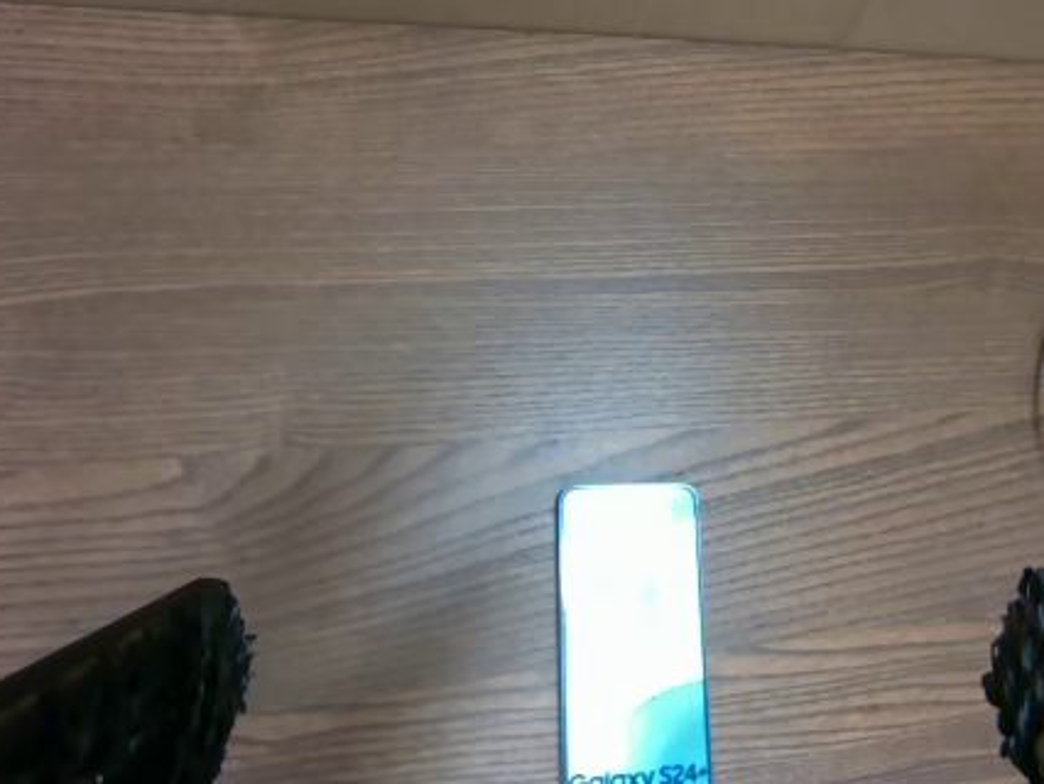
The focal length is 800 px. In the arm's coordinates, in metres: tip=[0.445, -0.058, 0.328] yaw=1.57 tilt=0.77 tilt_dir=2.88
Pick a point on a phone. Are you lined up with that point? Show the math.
Phone: pixel (628, 562)
Spot straight below the gripper: (475, 589)
Gap right in the picture ≈ 0.078 m
Gap up in the picture ≈ 0.014 m
Picture right, in the arm's axes = (cos(yaw), sin(yaw)) = (cos(1.57), sin(1.57)) = (0.001, 1.000)
Picture up, in the arm's axes = (-sin(yaw), cos(yaw)) = (-1.000, 0.001)
Move = gap right × picture right + gap up × picture up = 0.078 × (0.001, 1.000) + 0.014 × (-1.000, 0.001) = (-0.014, 0.078) m
New position = tip + move = (0.445, -0.058) + (-0.014, 0.078) = (0.431, 0.020) m
Distance to move = √((-0.014)² + 0.078²) = 0.079 m
Lined up (within 0.02 m)? 0.079 ≥ 0.02, so no
